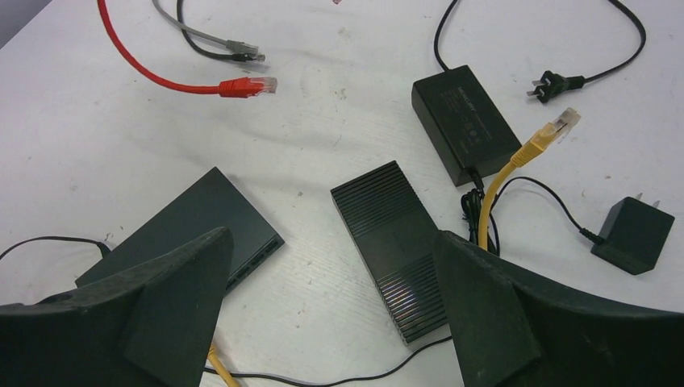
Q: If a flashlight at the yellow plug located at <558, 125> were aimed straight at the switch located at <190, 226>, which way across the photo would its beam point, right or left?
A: Left.
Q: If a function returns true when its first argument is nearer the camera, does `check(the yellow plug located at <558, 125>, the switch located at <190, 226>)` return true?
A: Yes.
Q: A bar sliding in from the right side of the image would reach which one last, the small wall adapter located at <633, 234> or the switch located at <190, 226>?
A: The switch.
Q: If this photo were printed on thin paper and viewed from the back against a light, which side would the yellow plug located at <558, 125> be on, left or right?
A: Left.
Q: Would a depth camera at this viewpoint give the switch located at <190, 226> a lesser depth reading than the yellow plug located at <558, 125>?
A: No.
